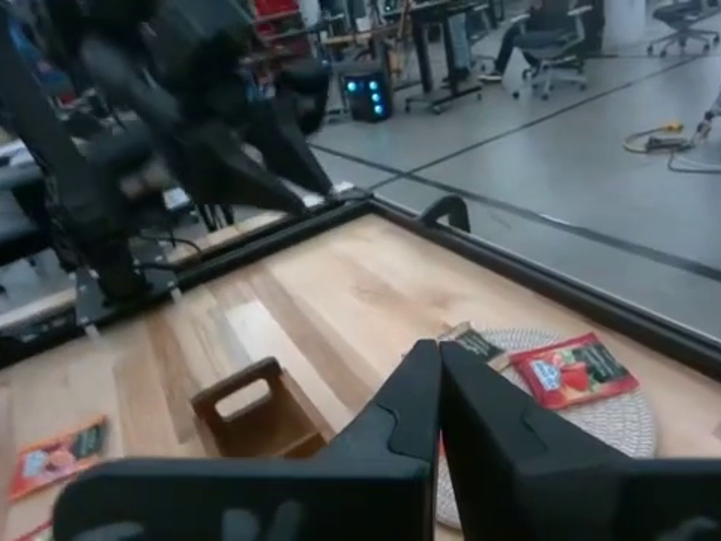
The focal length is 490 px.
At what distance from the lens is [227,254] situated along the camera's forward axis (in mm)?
709

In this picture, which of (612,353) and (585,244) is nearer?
(612,353)

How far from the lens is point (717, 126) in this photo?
9.628 ft

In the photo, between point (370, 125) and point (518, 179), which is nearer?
point (518, 179)

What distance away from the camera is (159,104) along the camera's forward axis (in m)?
0.319

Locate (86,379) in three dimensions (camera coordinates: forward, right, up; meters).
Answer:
(0.543, -0.295, -0.118)

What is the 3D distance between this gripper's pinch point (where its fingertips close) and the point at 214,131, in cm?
25.1

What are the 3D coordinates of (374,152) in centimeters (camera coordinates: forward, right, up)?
(405.1, 12.6, 97.4)

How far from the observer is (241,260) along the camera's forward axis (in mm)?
703

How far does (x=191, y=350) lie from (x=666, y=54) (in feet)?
18.288

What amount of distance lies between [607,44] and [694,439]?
218.23 inches

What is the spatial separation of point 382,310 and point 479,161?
10.164 ft

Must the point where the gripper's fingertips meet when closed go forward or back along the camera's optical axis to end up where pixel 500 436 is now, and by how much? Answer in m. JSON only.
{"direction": "back", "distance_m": 0.044}

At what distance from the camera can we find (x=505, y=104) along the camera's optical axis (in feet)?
14.831

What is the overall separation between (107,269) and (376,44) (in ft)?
15.826

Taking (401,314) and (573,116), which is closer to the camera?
(401,314)

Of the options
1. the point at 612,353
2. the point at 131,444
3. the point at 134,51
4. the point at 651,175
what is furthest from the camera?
the point at 651,175

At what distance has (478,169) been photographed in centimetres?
326.1

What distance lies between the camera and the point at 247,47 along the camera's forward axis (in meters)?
0.316

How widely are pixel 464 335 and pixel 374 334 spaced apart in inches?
3.85

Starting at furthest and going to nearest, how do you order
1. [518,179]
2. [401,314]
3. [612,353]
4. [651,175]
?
[518,179], [651,175], [401,314], [612,353]

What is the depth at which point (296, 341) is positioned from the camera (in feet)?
1.687

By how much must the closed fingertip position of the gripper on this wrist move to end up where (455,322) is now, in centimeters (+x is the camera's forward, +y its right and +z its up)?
(37.1, 7.7, -3.2)

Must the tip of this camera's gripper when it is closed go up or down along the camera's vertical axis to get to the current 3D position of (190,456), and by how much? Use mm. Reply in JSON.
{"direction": "down", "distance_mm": 133}

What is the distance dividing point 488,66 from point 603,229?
3.394 m

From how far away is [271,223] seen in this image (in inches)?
30.53

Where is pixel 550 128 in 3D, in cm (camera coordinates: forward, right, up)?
(367.3, 146.6, 109.2)
